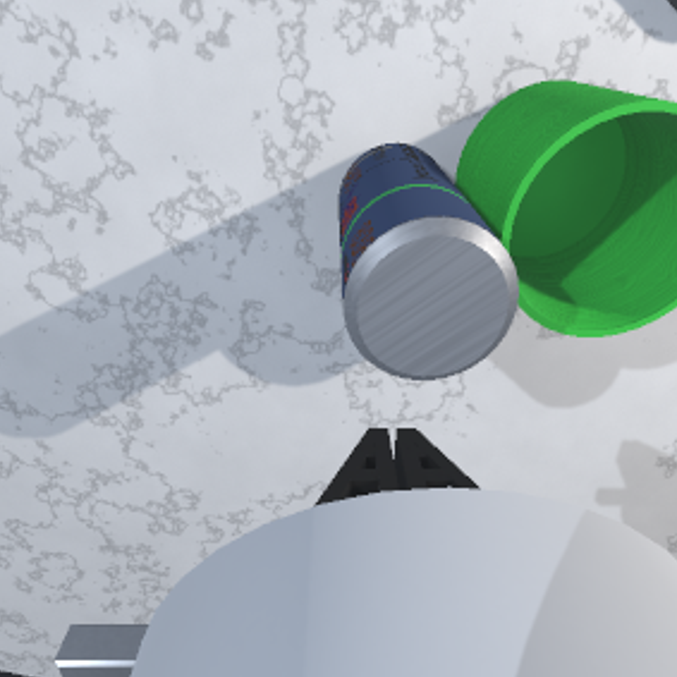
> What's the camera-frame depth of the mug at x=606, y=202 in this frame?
About 11.4 in.
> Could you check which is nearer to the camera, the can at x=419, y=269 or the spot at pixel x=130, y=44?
Looks like the can at x=419, y=269.
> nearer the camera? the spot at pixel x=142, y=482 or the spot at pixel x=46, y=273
Closer: the spot at pixel x=46, y=273
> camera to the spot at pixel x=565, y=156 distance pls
Depth: 11.1 in.
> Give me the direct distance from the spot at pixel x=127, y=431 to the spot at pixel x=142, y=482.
roughly 1.6 in
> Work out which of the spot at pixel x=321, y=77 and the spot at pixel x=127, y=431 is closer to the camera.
Closer: the spot at pixel x=321, y=77
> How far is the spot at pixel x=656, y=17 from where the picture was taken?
Its depth is about 10.3 in.
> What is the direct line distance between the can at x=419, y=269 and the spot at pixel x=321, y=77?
About 5.6 in, straight-line.
